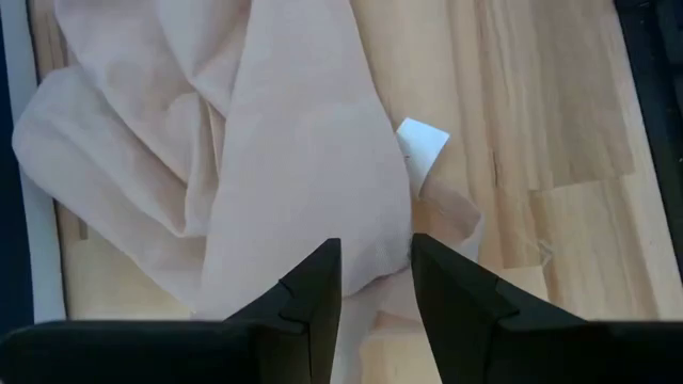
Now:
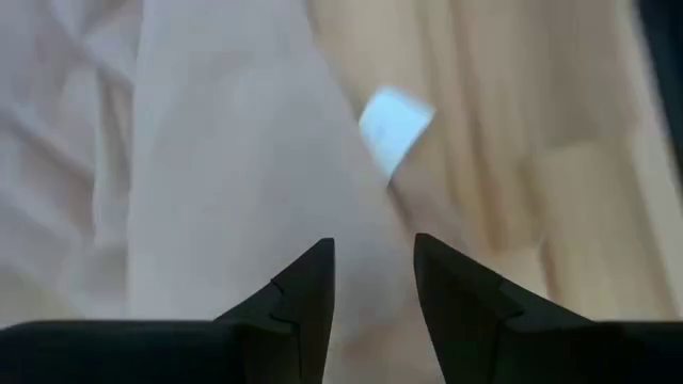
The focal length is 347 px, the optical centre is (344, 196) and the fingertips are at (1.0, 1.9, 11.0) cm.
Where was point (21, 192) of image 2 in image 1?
[131, 186]
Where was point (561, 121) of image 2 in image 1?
[569, 161]
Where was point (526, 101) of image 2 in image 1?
[540, 143]
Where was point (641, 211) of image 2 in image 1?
[635, 241]
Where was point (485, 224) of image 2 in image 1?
[499, 243]
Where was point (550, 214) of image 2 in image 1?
[556, 238]
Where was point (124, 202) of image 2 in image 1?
[211, 197]
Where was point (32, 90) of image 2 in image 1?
[146, 109]
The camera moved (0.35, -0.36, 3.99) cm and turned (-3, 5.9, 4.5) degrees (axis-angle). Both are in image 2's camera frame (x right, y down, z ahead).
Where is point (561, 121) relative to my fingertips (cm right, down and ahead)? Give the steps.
Match in image 1: (569, 161)
Lens distortion: small
With the camera's turn undone = (569, 161) rotated by (3, -5.9, -4.5) degrees = (519, 130)
Shift in x = 519 − 561 = -42 px
Pixels from centre = 519 − 344 = 175 px
Depth = (focal length × move right − pixels from centre × move ahead) / shift = (347 × 0.35 − 175 × 3.99) / (-42) = (121.45 − 698.25) / (-42) = -576.8 / (-42) = 13.7 cm
Right of the camera = (x − centre x) × depth / focal length = (561 − 344) × 13.7 / 347 = 8.6 cm
Down from the camera = (y − centre y) × depth / focal length = (121 − 196) × 13.7 / 347 = -3.0 cm
Offset = (right, down, depth) − fingertips = (8.6, -3.0, 13.7) − (1.0, 1.9, 11.0) = (7.6, -4.9, 2.7) cm
Between the fingers? no
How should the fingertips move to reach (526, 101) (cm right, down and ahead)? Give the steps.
Match in image 1: (540, 143)
Lens distortion: small
With the camera's turn undone = (540, 143) rotated by (3, -5.9, -4.5) degrees = (492, 114)
Shift in x = 492 − 526 = -34 px
Pixels from centre = 492 − 344 = 148 px
Depth = (focal length × move right − pixels from centre × move ahead) / shift = (347 × 0.35 − 148 × 3.99) / (-34) = (121.45 − 590.52) / (-34) = -469.07 / (-34) = 13.8 cm
Right of the camera = (x − centre x) × depth / focal length = (526 − 344) × 13.8 / 347 = 7.2 cm
Down from the camera = (y − centre y) × depth / focal length = (101 − 196) × 13.8 / 347 = -3.8 cm
Offset = (right, down, depth) − fingertips = (7.2, -3.8, 13.8) − (1.0, 1.9, 11.0) = (6.2, -5.7, 2.8) cm
Between the fingers? no
